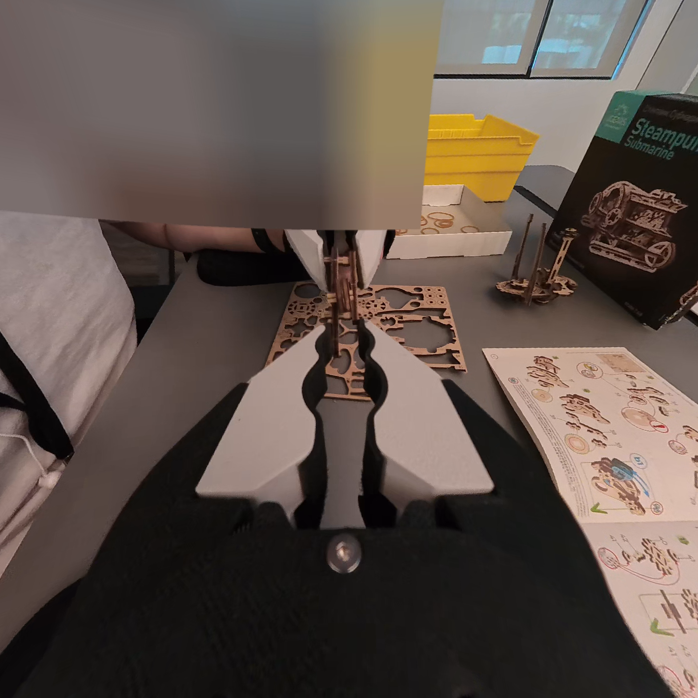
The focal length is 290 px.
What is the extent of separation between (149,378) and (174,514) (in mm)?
248

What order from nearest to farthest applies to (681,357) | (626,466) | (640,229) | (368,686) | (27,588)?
(368,686)
(27,588)
(626,466)
(681,357)
(640,229)

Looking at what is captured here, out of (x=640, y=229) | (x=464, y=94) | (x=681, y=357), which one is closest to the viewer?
(x=681, y=357)

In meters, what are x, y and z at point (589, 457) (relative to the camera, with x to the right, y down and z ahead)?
(0.161, 0.073, 0.197)

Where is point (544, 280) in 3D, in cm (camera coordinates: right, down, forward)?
(21.9, -7.6, 32.8)

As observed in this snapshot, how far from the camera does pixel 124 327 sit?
300mm

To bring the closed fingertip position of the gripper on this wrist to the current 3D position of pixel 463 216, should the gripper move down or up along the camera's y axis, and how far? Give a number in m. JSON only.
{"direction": "up", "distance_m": 0.213}

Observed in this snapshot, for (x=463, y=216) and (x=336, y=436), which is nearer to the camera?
(x=336, y=436)

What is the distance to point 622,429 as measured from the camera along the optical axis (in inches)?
8.34

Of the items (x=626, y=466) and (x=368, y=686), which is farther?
(x=626, y=466)

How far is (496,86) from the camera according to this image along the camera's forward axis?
2316mm

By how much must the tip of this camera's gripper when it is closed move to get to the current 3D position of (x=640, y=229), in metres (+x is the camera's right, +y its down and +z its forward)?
(0.304, -0.110, 0.150)

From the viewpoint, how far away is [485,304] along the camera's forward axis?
0.34m

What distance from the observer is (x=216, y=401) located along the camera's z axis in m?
0.24

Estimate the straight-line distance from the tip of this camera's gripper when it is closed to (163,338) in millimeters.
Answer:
235

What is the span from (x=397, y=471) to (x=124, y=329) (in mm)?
338

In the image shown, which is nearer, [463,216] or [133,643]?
[133,643]

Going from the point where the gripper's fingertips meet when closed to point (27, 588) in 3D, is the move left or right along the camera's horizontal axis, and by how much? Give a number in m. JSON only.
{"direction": "left", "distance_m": 0.175}

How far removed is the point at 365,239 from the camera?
0.537ft

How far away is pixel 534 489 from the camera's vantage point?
6.4cm

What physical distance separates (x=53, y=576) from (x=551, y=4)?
356.8cm

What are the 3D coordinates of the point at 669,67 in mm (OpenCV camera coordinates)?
(2374, -2081, 2167)

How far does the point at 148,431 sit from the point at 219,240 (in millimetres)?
244

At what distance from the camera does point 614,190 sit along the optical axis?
32.6 cm

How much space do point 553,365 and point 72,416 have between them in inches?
16.06

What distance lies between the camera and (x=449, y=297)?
346 millimetres
